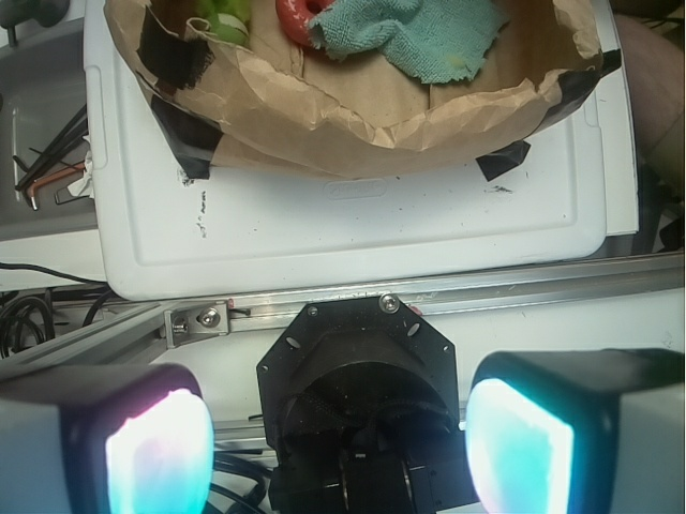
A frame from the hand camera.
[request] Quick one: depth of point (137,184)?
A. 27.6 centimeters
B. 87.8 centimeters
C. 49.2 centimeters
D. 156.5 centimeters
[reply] A
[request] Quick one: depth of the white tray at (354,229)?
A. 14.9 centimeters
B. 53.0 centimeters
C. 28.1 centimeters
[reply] C
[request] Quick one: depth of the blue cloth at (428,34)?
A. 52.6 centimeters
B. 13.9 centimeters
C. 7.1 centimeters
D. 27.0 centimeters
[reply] D
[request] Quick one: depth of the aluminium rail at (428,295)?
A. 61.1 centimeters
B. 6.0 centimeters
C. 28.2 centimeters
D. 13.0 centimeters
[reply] C
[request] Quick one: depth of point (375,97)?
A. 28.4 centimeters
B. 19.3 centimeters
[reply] A
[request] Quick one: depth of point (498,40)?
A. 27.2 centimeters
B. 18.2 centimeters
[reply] A
